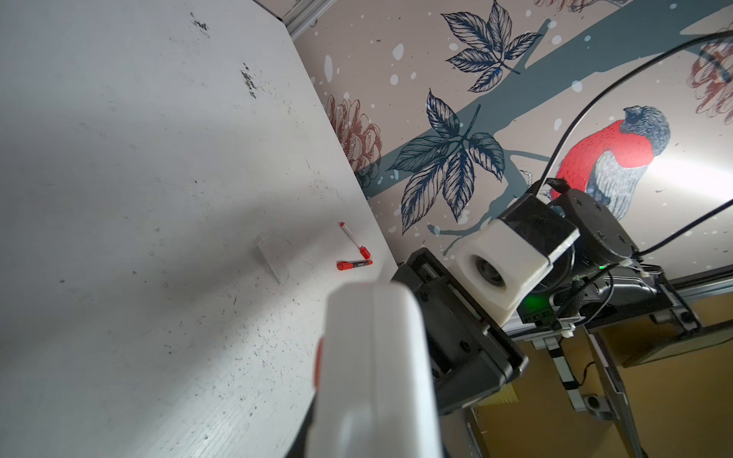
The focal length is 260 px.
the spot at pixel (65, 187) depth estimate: 191 millimetres
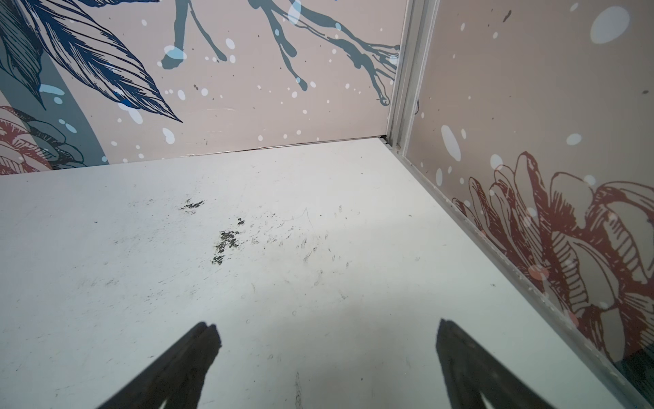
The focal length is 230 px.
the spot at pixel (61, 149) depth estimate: 397 millimetres
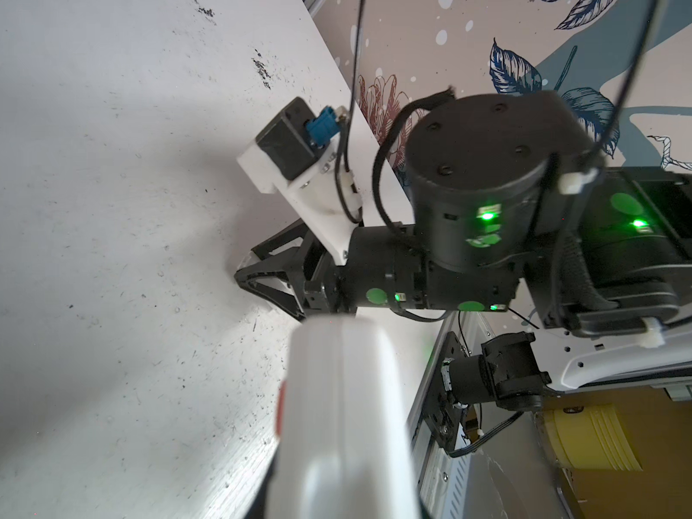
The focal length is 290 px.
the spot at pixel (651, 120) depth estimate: 489 millimetres
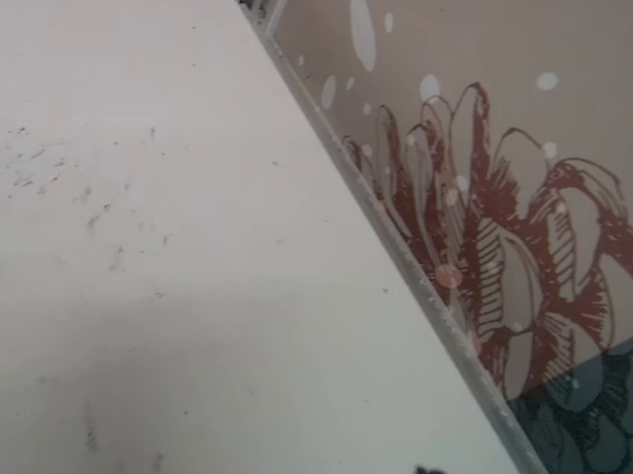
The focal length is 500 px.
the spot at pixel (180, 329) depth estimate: 263 millimetres
